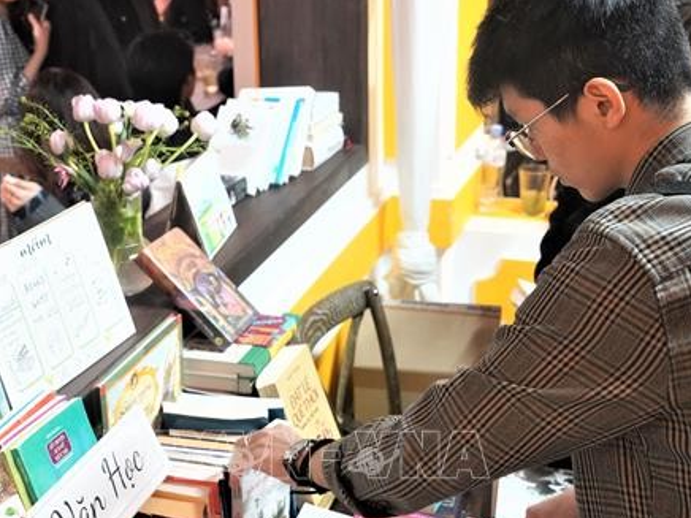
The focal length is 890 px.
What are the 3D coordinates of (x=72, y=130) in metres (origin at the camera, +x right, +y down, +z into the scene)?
(-0.56, -0.26, 1.79)

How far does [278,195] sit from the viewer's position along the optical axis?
2.55 meters

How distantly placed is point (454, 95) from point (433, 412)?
8.67 feet

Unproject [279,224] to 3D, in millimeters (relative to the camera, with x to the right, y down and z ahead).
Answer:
(-174, -92, 2344)

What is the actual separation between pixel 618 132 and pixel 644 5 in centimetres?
14

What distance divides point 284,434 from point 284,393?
404 millimetres

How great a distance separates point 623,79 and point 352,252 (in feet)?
6.60

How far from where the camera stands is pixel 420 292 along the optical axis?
3.32 metres

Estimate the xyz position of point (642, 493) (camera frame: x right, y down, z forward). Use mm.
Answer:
(339, 268, 1043)

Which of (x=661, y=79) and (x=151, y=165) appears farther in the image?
(x=151, y=165)

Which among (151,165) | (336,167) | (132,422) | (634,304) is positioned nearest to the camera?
(634,304)

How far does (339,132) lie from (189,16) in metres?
1.89

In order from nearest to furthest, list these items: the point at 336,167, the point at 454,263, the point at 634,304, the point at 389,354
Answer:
the point at 634,304 → the point at 389,354 → the point at 336,167 → the point at 454,263

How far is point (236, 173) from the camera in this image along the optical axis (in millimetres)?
2484

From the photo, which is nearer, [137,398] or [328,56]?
[137,398]

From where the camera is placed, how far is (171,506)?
1377mm

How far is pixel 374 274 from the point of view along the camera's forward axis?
131 inches

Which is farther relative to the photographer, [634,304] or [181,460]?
[181,460]

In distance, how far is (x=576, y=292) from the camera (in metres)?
0.94

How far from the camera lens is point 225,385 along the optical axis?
1.71 metres

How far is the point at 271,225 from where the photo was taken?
2.29 meters

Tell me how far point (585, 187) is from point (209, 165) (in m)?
1.12

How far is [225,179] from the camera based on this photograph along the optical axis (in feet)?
7.87
